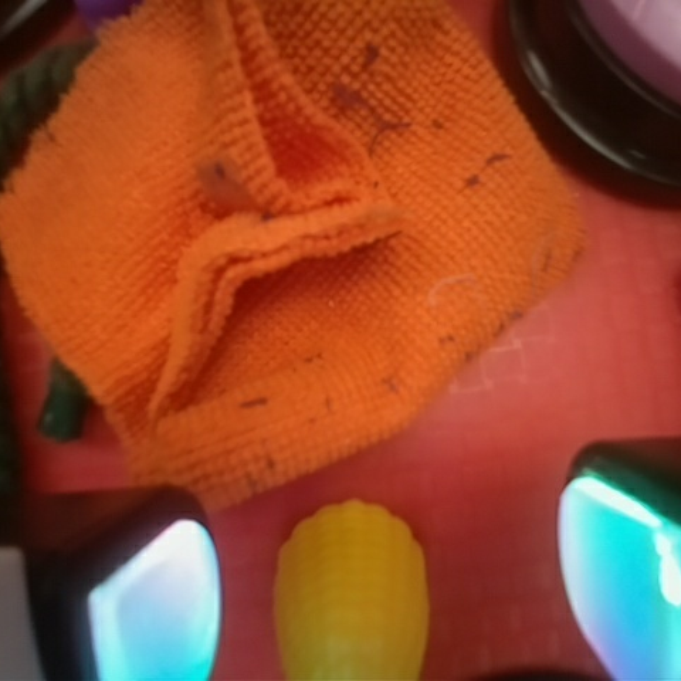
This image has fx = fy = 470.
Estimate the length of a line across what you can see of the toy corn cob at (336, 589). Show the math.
Real size: about 3.0 cm
Opposite edges: (274, 589), (427, 589)
Apparent size = 427 - 274 = 153 px
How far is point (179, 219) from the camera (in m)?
0.090
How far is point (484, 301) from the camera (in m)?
0.089
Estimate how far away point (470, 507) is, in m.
0.106
